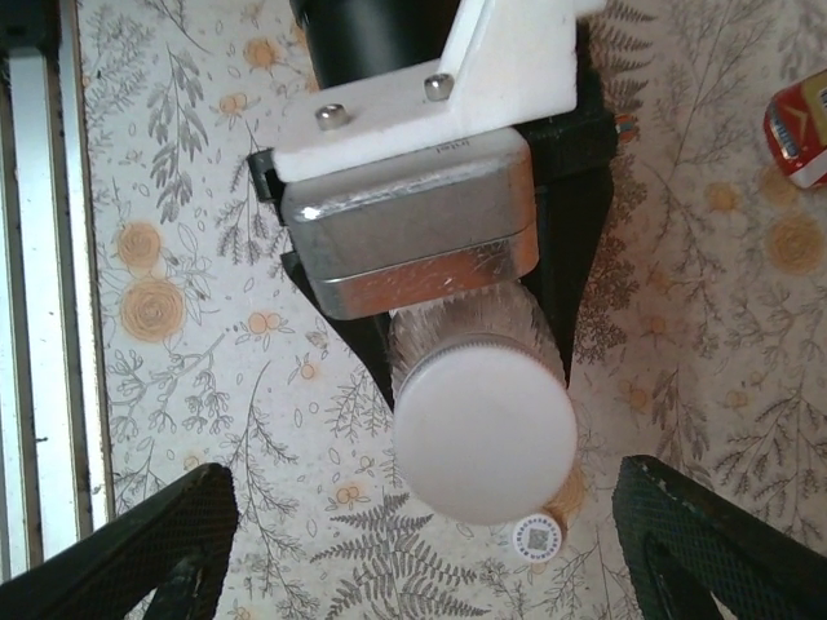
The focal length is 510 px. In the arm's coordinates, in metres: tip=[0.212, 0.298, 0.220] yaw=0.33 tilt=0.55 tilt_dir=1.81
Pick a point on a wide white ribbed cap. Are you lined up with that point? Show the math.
Wide white ribbed cap: pixel (485, 434)
Where the gripper would land: (423, 474)
Gap right in the picture ≈ 0.012 m
Gap up in the picture ≈ 0.007 m
Picture right, in the arm's axes = (cos(yaw), sin(yaw)) = (cos(0.33), sin(0.33)) = (0.946, 0.324)
Picture up, in the arm's axes = (-sin(yaw), cos(yaw)) = (-0.324, 0.946)
Move = gap right × picture right + gap up × picture up = 0.012 × (0.946, 0.324) + 0.007 × (-0.324, 0.946) = (0.009, 0.011) m
Goal = tip + move = (0.212, 0.298) + (0.009, 0.011) = (0.221, 0.309) m
Distance to move = √(0.009² + 0.011²) = 0.014 m
Lined up (within 0.02 m)? 0.014 < 0.02, so yes
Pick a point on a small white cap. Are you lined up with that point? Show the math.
Small white cap: pixel (535, 535)
Where the gripper would land: (423, 474)
Gap right in the picture ≈ 0.075 m
Gap up in the picture ≈ -0.082 m
Picture right, in the arm's axes = (cos(yaw), sin(yaw)) = (cos(0.33), sin(0.33)) = (0.946, 0.324)
Picture up, in the arm's axes = (-sin(yaw), cos(yaw)) = (-0.324, 0.946)
Move = gap right × picture right + gap up × picture up = 0.075 × (0.946, 0.324) + (-0.082) × (-0.324, 0.946) = (0.098, -0.053) m
Goal = tip + move = (0.212, 0.298) + (0.098, -0.053) = (0.310, 0.245) m
Distance to move = √(0.098² + (-0.053)²) = 0.111 m
Lined up (within 0.02 m)? 0.111 ≥ 0.02, so no
